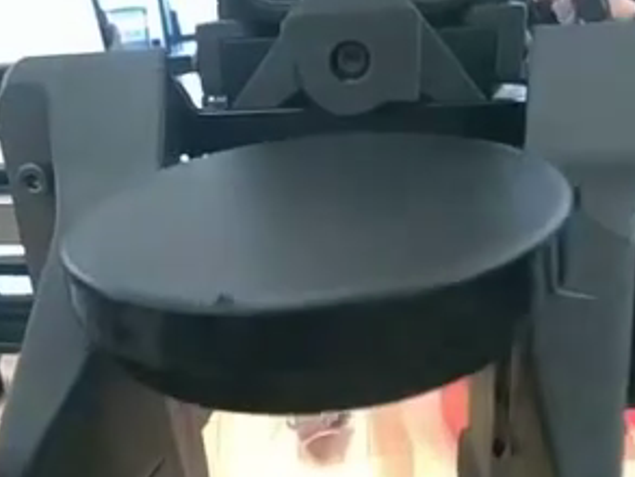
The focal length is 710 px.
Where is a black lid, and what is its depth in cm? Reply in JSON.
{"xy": [313, 261], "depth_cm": 6.4}
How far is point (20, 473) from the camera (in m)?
0.061
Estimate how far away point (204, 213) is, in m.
0.079
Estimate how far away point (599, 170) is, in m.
0.088
